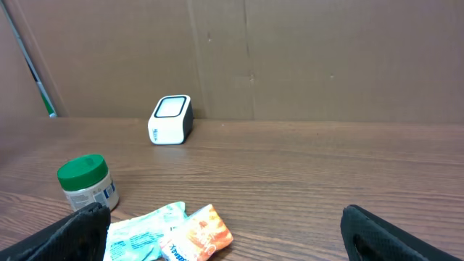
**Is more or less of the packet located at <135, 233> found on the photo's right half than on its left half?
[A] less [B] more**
A

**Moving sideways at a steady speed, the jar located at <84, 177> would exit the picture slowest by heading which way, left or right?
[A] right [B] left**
A

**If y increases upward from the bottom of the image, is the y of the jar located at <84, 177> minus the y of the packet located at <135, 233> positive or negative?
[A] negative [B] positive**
B

